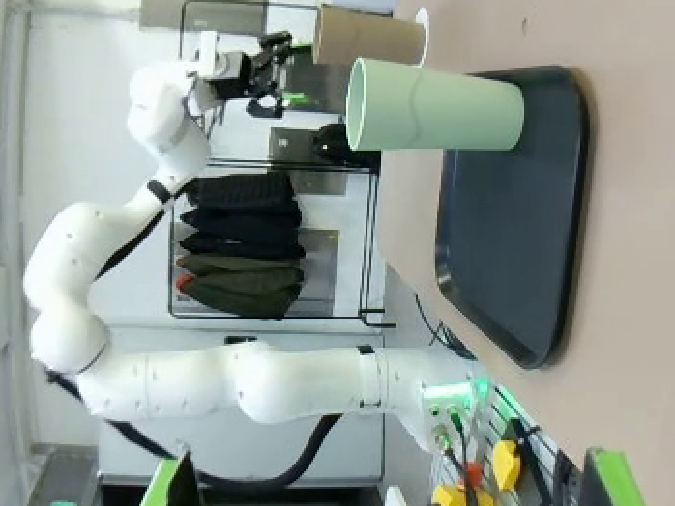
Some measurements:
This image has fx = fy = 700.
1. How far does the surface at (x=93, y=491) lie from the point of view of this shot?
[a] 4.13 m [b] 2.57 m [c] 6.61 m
[a]
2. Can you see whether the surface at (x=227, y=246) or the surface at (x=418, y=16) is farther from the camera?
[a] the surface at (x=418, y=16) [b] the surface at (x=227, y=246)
[b]
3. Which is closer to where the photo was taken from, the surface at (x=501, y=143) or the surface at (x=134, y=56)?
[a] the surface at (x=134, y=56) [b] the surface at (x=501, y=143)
[b]
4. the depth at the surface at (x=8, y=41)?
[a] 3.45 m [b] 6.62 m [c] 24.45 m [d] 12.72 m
[a]
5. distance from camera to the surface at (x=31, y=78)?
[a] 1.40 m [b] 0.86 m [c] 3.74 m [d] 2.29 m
[c]
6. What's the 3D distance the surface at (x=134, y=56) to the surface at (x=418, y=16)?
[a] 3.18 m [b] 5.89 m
[a]
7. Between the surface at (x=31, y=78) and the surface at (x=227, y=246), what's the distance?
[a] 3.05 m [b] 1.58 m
[b]
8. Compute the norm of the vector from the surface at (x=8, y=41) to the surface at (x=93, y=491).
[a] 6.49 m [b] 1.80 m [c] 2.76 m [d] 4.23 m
[c]
